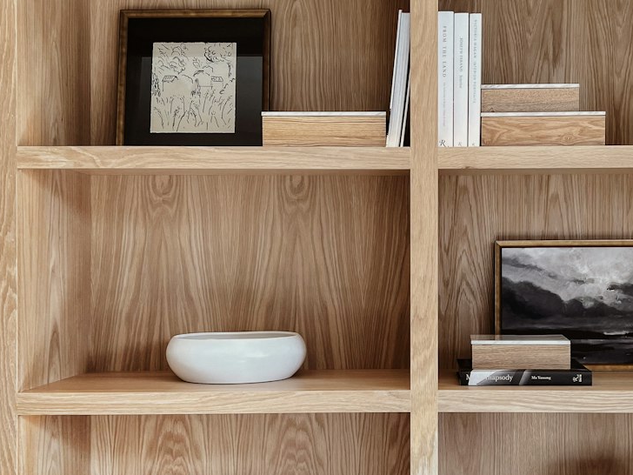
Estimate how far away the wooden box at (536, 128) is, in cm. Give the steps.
Endpoints: (481, 128), (605, 128)
Physical size ≈ 22.6 cm
Apparent size = 605 - 481 = 124 px
Focal length ≈ 910 px
Depth = focal length × physical size / apparent size = 910 × 22.6 / 124 = 165.9 cm
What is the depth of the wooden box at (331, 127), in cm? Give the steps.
Endpoints: (262, 129), (386, 129)
Physical size ≈ 22.7 cm
Apparent size = 386 - 262 = 124 px
Depth = focal length × physical size / apparent size = 910 × 22.7 / 124 = 166.6 cm
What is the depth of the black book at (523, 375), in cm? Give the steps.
Endpoints: (456, 372), (592, 378)
Physical size ≈ 24.9 cm
Apparent size = √((592 - 456)² + (378 - 372)²) = 136 px
Depth = focal length × physical size / apparent size = 910 × 24.9 / 136 = 166.6 cm
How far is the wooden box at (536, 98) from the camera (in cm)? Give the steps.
Endpoints: (481, 99), (579, 97)
Physical size ≈ 18.0 cm
Apparent size = √((579 - 481)² + (99 - 97)²) = 98 px
Depth = focal length × physical size / apparent size = 910 × 18.0 / 98 = 167.1 cm
